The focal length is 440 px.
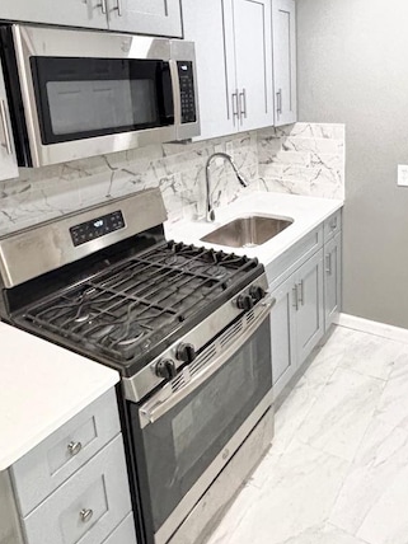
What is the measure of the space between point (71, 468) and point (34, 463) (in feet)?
0.41

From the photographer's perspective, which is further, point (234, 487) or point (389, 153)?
point (389, 153)

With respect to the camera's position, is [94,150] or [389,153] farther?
[389,153]

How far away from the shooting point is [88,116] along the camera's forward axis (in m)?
1.48

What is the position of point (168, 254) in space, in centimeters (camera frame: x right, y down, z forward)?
(-15, -11, 212)

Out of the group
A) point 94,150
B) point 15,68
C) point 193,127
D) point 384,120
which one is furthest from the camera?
point 384,120

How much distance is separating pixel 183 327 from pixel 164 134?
0.75 metres

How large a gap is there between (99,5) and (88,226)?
0.85 m

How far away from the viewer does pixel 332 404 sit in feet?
7.98

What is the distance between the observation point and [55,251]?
5.92ft

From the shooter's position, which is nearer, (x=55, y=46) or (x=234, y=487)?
(x=55, y=46)

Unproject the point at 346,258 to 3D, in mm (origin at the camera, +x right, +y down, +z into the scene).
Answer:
(934, -104, 2813)

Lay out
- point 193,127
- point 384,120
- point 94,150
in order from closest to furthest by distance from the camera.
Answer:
point 94,150 < point 193,127 < point 384,120

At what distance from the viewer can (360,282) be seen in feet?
9.24

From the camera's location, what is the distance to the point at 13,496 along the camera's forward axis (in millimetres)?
1270

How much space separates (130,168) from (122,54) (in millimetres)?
672

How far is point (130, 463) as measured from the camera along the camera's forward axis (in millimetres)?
1541

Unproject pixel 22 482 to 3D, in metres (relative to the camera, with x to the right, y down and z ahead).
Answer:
(-0.40, 0.46, 1.26)

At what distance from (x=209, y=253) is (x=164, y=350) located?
67 centimetres

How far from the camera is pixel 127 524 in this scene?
1.60 metres

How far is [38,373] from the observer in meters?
1.44

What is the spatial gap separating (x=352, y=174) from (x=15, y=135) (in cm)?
190

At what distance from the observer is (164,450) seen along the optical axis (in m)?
1.56
